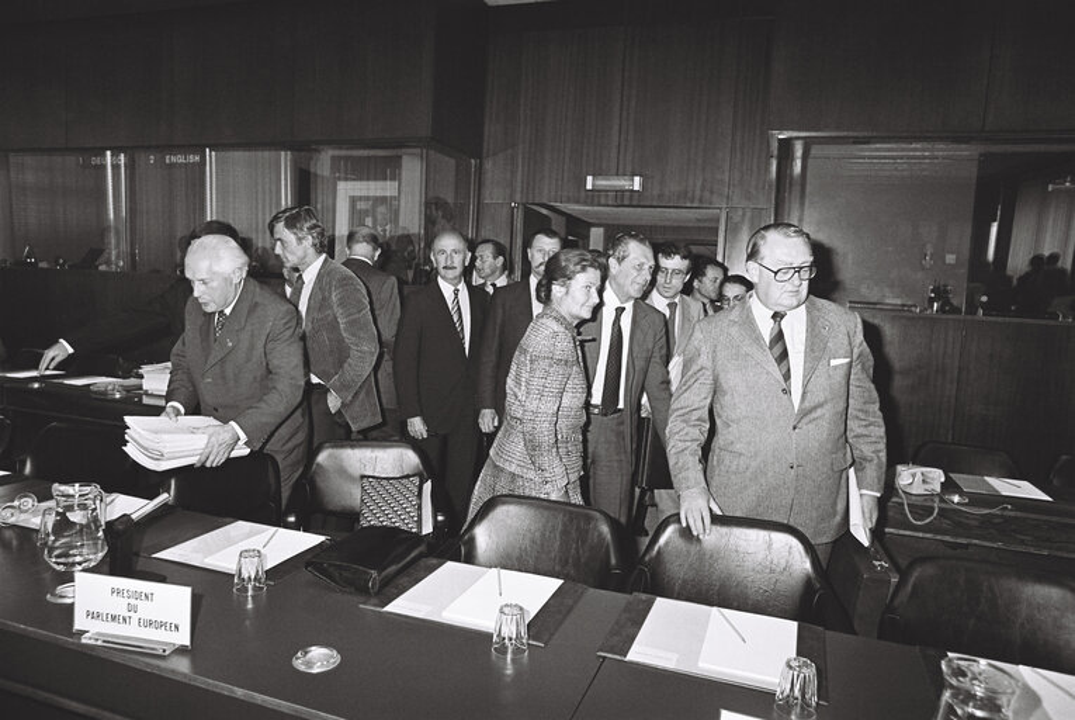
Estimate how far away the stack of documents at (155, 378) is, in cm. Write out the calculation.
Edges: (155, 364), (155, 395)
Real span: about 17.1 cm
Span in pixels = 395 - 364 = 31 px
Focal length: about 730 px
Distance from the camera = focal length * real span / span in pixels = 730 * 17.1 / 31 = 402.7 cm
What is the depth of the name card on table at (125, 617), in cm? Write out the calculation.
Edges: (72, 607), (192, 624)
Real span: about 23.8 cm
Span in pixels = sqrt((192 - 72)^2 + (624 - 607)^2) = 121 px
Distance from the camera = focal length * real span / span in pixels = 730 * 23.8 / 121 = 143.6 cm
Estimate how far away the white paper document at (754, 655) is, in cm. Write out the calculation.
Edges: (705, 632), (796, 655)
Real span: about 19.5 cm
Span in pixels = sqrt((796 - 705)^2 + (655 - 632)^2) = 94 px
Distance from the camera = focal length * real span / span in pixels = 730 * 19.5 / 94 = 151.4 cm
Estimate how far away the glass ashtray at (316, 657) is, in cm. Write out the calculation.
Edges: (291, 659), (341, 659)
Real span: about 9.5 cm
Span in pixels = 341 - 291 = 50 px
Distance from the camera = focal length * real span / span in pixels = 730 * 9.5 / 50 = 138.7 cm
